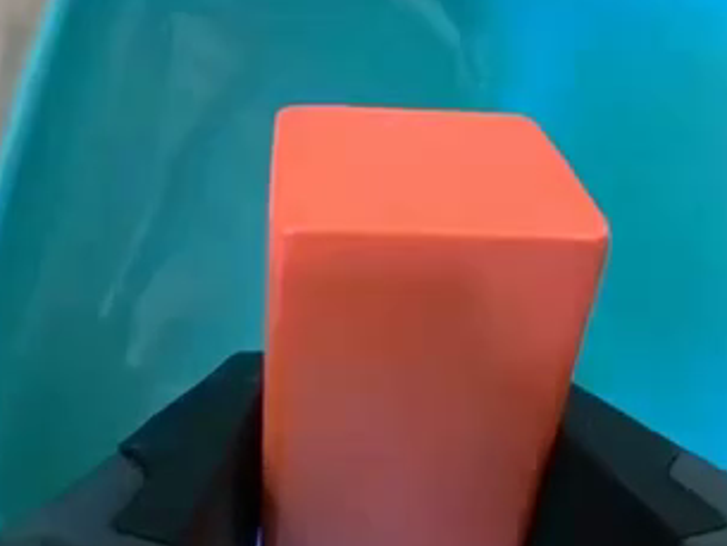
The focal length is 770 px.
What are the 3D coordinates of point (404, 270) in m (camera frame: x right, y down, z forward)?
(0.003, 0.000, 0.069)

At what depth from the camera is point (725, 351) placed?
17.1cm

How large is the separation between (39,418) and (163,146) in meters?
0.069

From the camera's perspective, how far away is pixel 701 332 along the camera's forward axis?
0.176m

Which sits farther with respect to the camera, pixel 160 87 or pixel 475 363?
pixel 160 87

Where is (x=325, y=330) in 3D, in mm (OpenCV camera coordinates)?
(-4, 5, 72)

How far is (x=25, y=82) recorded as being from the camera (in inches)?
6.61

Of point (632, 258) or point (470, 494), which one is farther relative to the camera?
point (632, 258)

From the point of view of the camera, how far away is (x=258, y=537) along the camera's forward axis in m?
0.093

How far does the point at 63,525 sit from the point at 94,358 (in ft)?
0.376

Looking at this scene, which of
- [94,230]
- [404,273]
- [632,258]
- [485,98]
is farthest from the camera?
[485,98]

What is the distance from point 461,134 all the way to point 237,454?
0.042m

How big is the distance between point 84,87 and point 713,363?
0.505 feet

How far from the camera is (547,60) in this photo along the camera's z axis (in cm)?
22.3

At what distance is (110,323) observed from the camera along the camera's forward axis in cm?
17.1

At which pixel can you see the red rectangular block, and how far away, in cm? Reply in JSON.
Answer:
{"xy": [425, 375], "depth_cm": 7.6}

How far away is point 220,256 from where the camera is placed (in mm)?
186

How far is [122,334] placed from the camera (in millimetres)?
172
